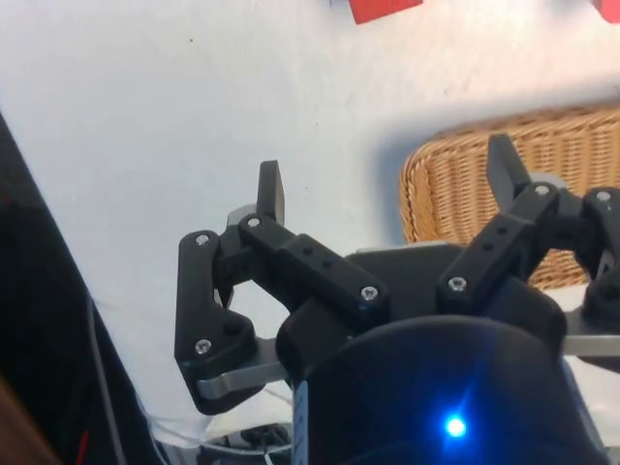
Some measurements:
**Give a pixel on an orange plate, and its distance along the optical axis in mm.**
I can't answer that: there isn't an orange plate in the photo.

